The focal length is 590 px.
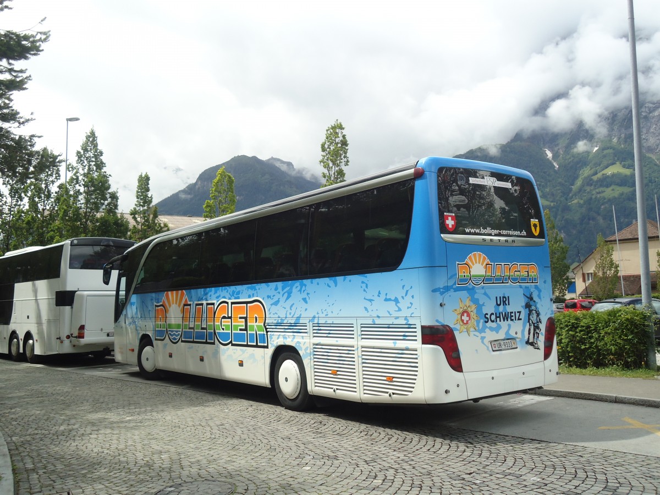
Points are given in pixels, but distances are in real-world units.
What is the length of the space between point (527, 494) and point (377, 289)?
336 centimetres

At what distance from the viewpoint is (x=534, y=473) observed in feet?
18.1

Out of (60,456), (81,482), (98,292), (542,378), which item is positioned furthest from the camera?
(98,292)

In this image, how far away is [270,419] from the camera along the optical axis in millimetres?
8555

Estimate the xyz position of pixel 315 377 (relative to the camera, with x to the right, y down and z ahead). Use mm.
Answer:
(-207, 1923, 8703)

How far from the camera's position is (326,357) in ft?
27.9

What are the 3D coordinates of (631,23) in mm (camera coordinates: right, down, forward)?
(6359, -4721, 12430)

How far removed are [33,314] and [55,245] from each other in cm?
274

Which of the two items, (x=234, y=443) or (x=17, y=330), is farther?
(x=17, y=330)

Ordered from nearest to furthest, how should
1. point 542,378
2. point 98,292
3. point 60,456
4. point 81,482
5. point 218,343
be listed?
point 81,482, point 60,456, point 542,378, point 218,343, point 98,292

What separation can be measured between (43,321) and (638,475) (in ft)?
58.7

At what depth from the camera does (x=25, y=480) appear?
229 inches

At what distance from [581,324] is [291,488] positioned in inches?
361

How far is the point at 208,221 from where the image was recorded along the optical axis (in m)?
12.1

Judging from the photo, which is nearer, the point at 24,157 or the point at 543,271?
the point at 543,271

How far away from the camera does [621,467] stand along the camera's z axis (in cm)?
564

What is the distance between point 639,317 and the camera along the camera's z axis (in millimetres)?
11641

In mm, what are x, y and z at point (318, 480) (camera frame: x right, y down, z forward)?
(-109, 2146, 5422)

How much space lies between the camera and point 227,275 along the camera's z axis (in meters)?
10.9

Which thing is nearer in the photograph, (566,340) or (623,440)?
(623,440)

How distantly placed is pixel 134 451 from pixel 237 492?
2206 millimetres

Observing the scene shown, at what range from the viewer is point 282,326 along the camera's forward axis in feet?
31.0

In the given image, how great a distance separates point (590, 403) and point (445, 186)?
183 inches
